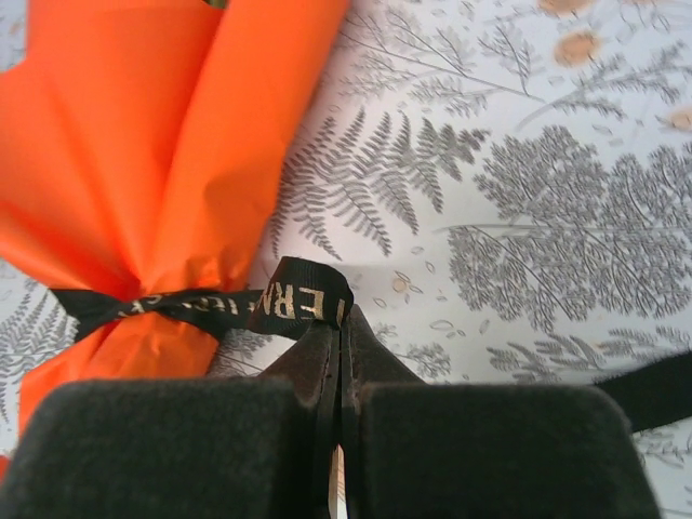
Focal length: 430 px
Between the ribbon at <297, 297> and the spot at <77, 70>, the one that comes first in depth is the ribbon at <297, 297>.
Looking through the camera, the paper at <141, 141> is about 25.1 cm away.
The segment joining the paper at <141, 141> and the ribbon at <297, 297> has a length of 18.7 cm.
Checking the spot at <603, 60> against the spot at <673, 260>, the farther from the camera turns out to be the spot at <603, 60>.
